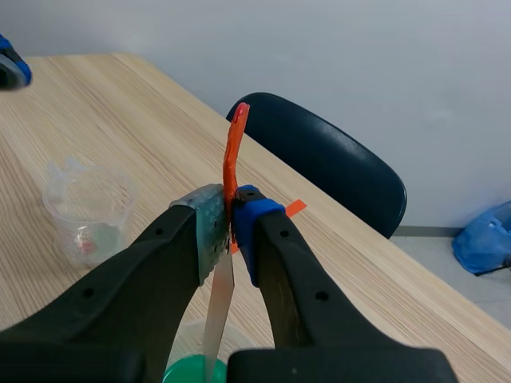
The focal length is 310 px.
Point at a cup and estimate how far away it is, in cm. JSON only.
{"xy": [89, 199], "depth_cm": 42.5}
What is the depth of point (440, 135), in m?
1.220
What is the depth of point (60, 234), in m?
0.367
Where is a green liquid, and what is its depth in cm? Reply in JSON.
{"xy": [187, 370], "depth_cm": 28.2}
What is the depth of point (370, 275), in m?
0.469
